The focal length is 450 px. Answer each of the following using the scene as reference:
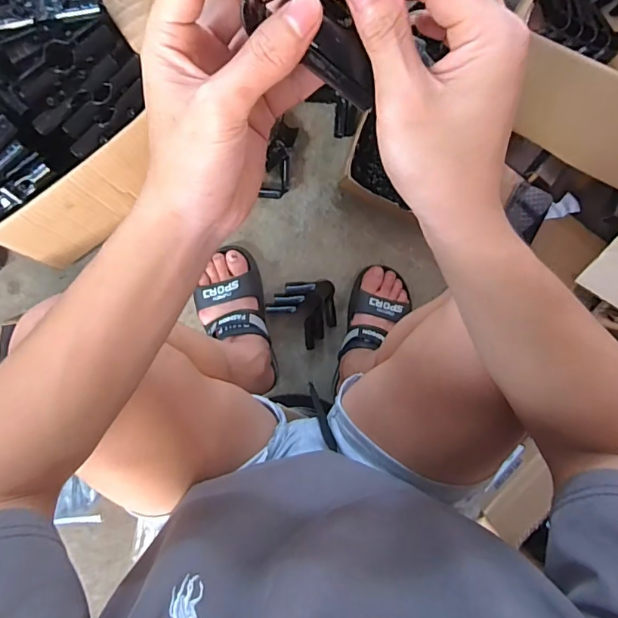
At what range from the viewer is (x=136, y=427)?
372 mm

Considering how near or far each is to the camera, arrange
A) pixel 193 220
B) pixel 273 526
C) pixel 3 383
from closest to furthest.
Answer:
pixel 193 220, pixel 3 383, pixel 273 526

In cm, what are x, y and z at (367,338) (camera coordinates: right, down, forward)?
(9.2, 4.6, 70.8)

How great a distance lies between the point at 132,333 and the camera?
0.884ft

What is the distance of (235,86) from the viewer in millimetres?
199

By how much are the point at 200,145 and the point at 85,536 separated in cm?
85.1

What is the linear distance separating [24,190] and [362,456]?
0.551 meters

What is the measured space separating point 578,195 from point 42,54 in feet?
2.716

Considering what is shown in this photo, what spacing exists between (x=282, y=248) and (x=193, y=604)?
1.862 ft

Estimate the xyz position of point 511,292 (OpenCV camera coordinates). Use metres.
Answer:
(0.114, -0.009, 0.254)

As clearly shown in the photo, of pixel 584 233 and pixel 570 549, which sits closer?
pixel 570 549

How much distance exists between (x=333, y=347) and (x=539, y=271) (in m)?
0.555

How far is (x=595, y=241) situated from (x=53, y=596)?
2.843ft

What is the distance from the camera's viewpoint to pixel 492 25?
0.192m

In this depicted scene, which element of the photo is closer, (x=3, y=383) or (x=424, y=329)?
(x=3, y=383)

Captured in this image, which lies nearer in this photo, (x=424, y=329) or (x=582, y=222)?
(x=424, y=329)

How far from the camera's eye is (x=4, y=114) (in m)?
0.544

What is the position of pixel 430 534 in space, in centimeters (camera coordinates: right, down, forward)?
(8.6, 15.9, 31.7)

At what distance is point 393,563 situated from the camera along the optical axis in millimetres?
298

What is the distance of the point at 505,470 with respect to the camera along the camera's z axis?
0.736 metres

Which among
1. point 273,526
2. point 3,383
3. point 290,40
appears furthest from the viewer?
point 273,526

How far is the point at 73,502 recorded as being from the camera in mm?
692

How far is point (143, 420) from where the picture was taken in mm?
373
